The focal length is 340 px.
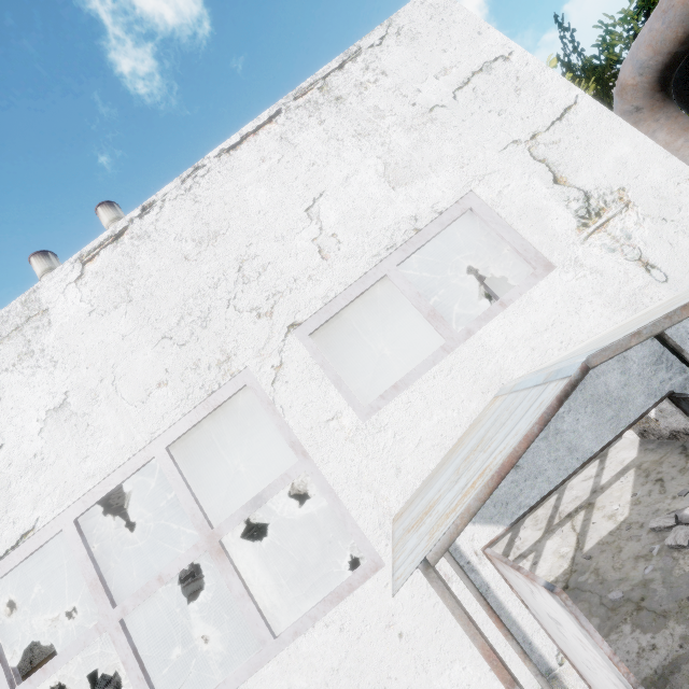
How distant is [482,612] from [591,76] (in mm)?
10094

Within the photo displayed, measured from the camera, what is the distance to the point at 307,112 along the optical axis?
466cm

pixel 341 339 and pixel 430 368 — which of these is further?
pixel 341 339

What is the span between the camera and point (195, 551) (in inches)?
142

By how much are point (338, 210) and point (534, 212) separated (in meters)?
2.26

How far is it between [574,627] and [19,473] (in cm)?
560

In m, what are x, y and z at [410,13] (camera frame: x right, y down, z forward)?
(0.92, -4.62, 4.81)

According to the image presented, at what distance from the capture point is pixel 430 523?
2.20 m

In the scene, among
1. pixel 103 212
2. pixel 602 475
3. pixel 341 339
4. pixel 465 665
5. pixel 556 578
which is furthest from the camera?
pixel 103 212

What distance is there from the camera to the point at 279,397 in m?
3.82

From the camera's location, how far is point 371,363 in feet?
64.1

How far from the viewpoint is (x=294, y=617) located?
30.1 ft

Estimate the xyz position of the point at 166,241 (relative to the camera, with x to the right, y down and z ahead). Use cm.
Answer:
(-233, -134, 450)

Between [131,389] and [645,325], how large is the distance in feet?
15.7

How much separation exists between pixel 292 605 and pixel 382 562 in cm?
785

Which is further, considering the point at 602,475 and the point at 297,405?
the point at 602,475

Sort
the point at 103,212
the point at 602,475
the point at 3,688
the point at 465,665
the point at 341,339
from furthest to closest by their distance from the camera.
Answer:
1. the point at 103,212
2. the point at 341,339
3. the point at 602,475
4. the point at 3,688
5. the point at 465,665

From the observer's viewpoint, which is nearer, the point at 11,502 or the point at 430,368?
the point at 430,368

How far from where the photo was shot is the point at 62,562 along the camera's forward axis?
11836 mm

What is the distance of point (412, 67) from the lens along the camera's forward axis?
459 centimetres

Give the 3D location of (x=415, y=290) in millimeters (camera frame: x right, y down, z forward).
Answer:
(805, -620, 3932)

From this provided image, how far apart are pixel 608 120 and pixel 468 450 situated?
4274 millimetres

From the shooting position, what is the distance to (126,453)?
392cm
